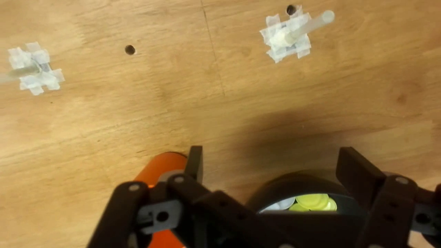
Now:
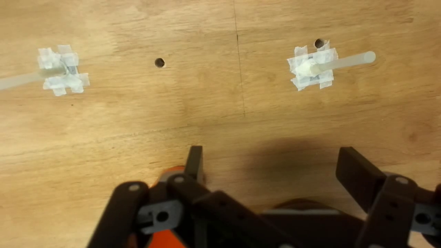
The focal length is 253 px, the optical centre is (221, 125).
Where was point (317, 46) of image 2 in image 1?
[289, 13]
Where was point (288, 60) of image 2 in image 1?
[261, 31]
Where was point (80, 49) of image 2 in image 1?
[48, 45]
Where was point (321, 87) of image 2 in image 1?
[299, 57]
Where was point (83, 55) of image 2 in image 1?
[53, 51]
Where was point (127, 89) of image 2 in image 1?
[103, 80]
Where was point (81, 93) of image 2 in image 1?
[58, 89]
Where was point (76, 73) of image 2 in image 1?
[49, 70]
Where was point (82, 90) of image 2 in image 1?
[58, 86]
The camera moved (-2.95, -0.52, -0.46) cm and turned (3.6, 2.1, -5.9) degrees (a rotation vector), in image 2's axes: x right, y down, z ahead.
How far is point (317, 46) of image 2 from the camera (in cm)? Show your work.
In image 1: (289, 13)
Lens distortion: small
With the camera's turn undone = (289, 13) rotated by (-3.6, -2.1, 5.9) degrees = (288, 39)
Disparity in x = 288 - 317 = -29 px
Pixels from centre = 288 - 221 = 67 px
Depth = (focal length * move right - pixels from centre * move ahead) / disparity = (253 * (-2.95) - 67 * (-0.46)) / (-29) = (-746.35 - (-30.82)) / (-29) = -715.53 / (-29) = 24.7 cm
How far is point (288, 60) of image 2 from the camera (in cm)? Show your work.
In image 1: (261, 31)
Lens distortion: small
With the camera's turn undone = (261, 31) rotated by (-3.6, -2.1, 5.9) degrees = (259, 53)
Disparity in x = 259 - 288 = -29 px
Pixels from centre = 259 - 221 = 38 px
Depth = (focal length * move right - pixels from centre * move ahead) / disparity = (253 * (-2.95) - 38 * (-0.46)) / (-29) = (-746.35 - (-17.48)) / (-29) = -728.87 / (-29) = 25.1 cm
